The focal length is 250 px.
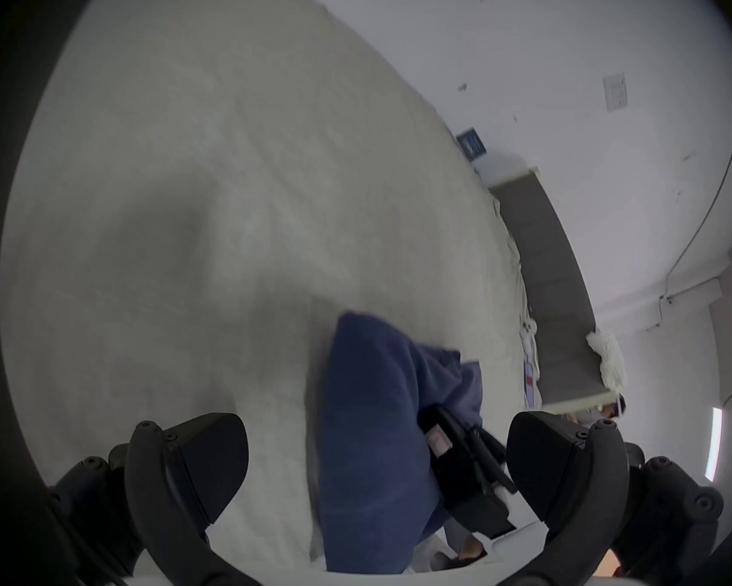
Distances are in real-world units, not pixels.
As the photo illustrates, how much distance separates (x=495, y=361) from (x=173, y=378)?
51.7 cm

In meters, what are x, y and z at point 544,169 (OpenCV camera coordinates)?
(1.032, -0.729, 1.087)

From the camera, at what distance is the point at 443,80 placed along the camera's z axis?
0.737m

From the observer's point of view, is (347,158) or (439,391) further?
(347,158)

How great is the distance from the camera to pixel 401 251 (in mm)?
255

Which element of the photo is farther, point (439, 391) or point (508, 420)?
point (508, 420)

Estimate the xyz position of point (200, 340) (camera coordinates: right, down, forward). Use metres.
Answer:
(-0.074, 0.021, 0.095)

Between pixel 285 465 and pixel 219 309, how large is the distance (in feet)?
0.281

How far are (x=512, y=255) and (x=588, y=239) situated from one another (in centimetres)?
156.8

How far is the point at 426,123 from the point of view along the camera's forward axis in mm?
567

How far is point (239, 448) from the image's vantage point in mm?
72

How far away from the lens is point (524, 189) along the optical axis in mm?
1031

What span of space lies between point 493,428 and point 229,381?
45.5cm

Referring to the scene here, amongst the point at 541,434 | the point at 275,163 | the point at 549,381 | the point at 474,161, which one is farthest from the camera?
the point at 474,161

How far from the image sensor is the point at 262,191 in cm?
13.9

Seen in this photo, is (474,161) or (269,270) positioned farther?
(474,161)

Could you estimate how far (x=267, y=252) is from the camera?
0.134m

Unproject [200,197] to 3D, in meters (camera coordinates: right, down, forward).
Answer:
(-0.087, -0.049, 0.106)

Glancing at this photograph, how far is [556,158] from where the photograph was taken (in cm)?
99.2

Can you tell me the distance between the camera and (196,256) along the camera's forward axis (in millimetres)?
101

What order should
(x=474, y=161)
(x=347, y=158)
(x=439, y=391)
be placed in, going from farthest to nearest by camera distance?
(x=474, y=161), (x=347, y=158), (x=439, y=391)

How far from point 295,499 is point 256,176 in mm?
189
